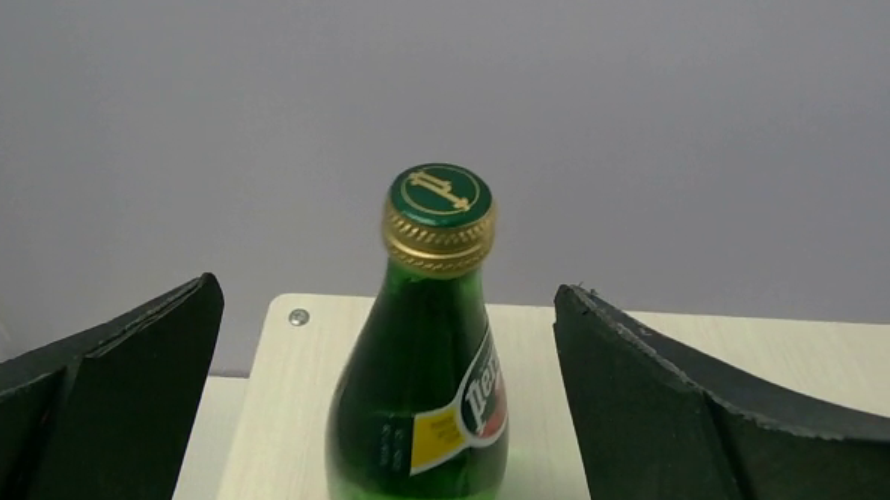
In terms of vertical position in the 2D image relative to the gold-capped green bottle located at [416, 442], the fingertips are further up.
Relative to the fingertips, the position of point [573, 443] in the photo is lower.
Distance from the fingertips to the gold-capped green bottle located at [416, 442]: 0.05 meters.
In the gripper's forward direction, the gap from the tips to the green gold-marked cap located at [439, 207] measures 0.01 meters.
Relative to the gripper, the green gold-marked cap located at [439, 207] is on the right.
